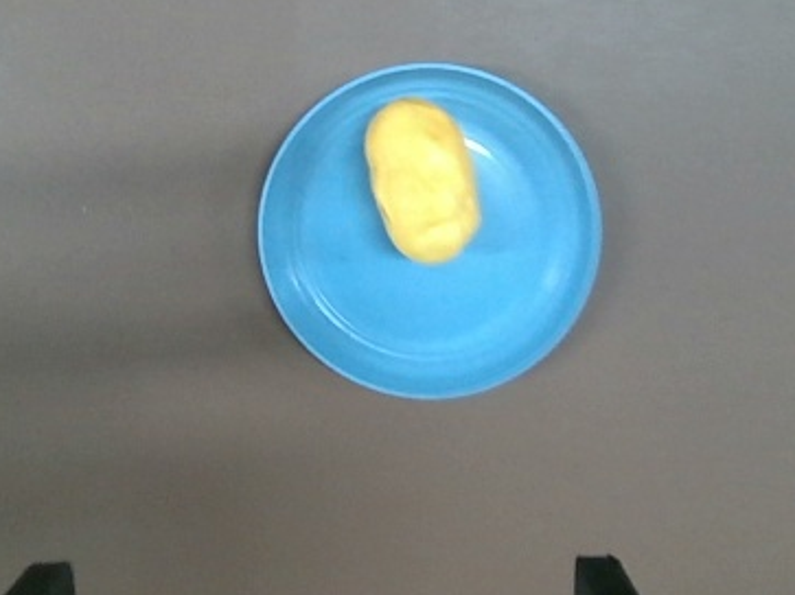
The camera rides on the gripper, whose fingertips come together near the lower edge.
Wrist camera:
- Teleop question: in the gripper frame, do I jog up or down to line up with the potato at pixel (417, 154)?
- Move up.
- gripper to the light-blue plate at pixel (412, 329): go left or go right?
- Right, no doubt.
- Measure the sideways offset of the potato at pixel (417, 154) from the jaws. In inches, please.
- 1.3 in right or so.
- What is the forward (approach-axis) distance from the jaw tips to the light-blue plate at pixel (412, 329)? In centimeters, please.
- Around 35.1 cm forward.
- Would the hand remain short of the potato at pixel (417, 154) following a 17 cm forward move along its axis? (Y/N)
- Y
